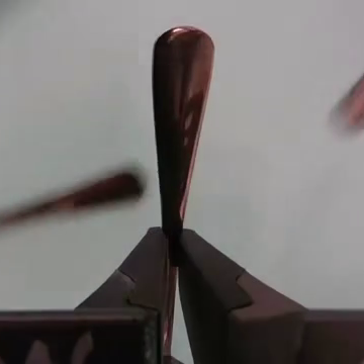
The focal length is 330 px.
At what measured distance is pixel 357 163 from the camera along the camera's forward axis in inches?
6.89

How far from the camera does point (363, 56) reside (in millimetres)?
171

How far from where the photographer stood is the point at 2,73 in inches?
5.49

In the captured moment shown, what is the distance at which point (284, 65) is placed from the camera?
0.537 feet

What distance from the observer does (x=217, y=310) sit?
63mm

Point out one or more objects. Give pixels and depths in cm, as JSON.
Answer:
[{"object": "dark spoon", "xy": [179, 121], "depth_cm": 8.3}]

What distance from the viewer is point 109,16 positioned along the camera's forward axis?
146mm

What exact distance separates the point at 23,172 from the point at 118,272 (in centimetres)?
9.7

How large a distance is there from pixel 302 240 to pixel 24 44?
16.4cm

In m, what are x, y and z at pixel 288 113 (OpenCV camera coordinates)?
(0.051, -0.033, 0.166)

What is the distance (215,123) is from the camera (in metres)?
0.160

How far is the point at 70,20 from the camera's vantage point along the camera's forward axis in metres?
0.143

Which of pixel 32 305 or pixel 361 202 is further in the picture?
pixel 361 202

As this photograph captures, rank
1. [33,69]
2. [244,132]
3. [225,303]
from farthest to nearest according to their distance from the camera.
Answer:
[244,132] > [33,69] > [225,303]

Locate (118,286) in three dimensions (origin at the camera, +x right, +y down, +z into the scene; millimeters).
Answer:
(-13, 21, 65)

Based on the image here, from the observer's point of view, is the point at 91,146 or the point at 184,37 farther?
the point at 91,146

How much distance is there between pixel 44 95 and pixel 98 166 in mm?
41
